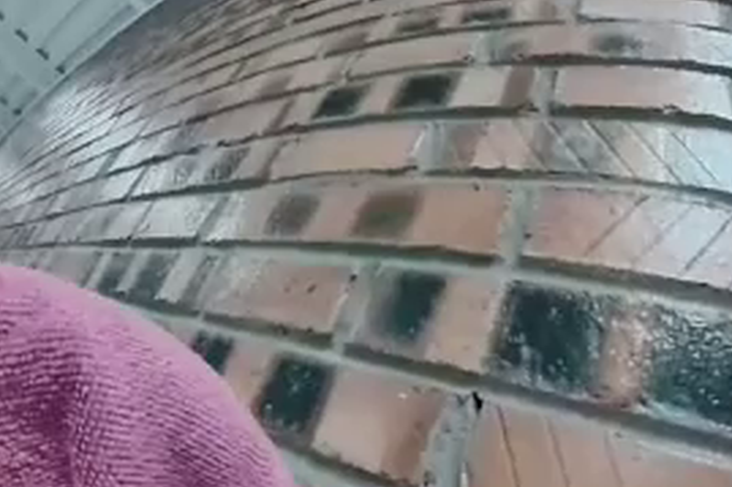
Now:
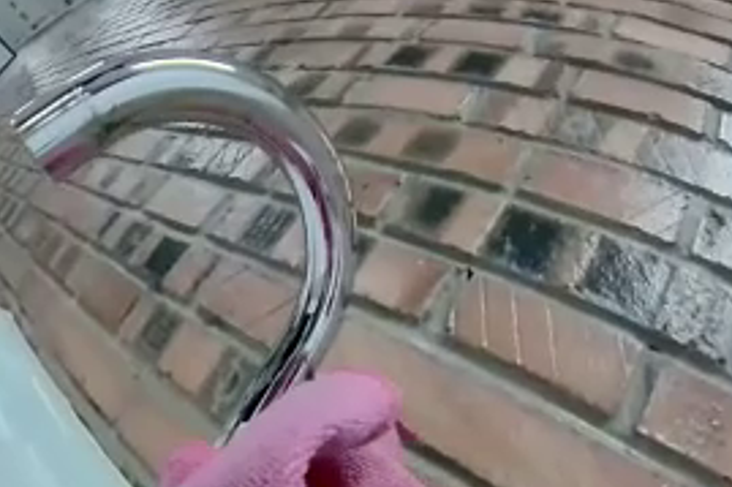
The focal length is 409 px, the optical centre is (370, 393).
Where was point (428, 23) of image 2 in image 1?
[354, 57]
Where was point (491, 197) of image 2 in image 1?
[483, 275]
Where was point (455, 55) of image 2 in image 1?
[394, 87]
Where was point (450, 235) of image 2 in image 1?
[438, 346]
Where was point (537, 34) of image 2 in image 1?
[487, 37]
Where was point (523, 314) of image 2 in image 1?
[569, 456]
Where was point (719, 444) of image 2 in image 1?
out of view
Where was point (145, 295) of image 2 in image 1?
hidden
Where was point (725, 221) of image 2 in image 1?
out of view
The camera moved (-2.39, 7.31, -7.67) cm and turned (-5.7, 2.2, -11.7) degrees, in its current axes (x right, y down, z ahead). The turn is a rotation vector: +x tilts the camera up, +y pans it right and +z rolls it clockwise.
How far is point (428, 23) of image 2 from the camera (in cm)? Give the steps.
In image 1: (354, 57)
Lens distortion: too large to triangulate
Estimated depth ≈ 36.7 cm
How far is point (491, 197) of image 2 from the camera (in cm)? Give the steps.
In image 1: (483, 275)
Lens distortion: too large to triangulate
Estimated depth ≈ 26.8 cm
